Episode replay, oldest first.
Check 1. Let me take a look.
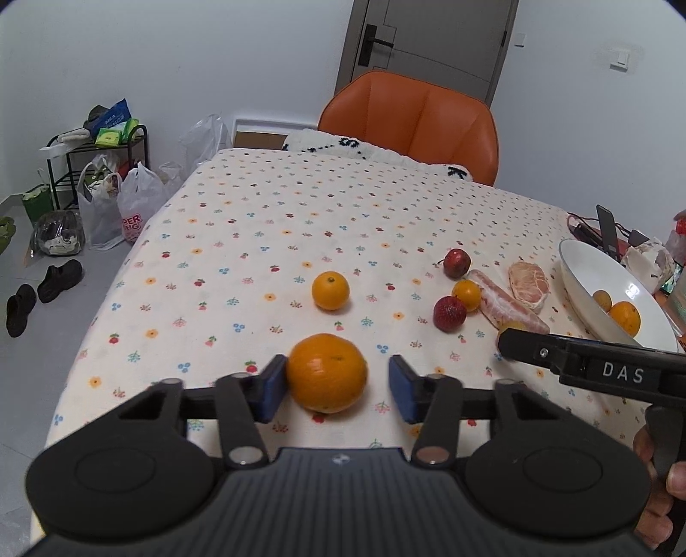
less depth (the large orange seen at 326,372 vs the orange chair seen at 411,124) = the large orange
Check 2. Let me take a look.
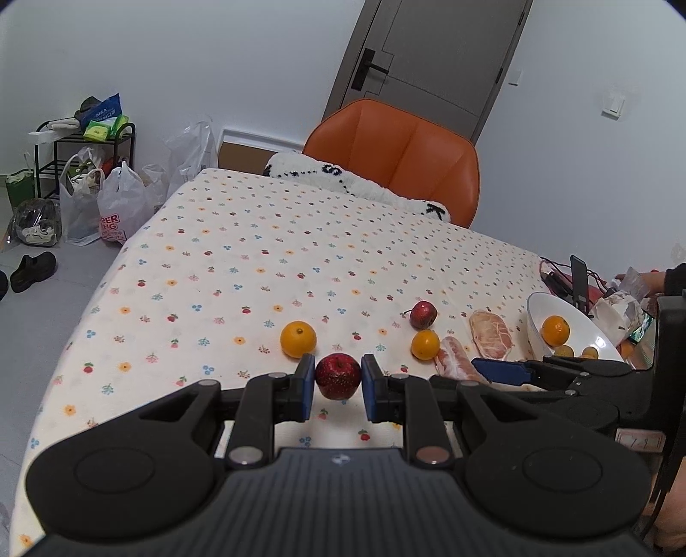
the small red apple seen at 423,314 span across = 2.7 centimeters
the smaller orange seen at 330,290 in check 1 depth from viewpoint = 20.5 centimeters
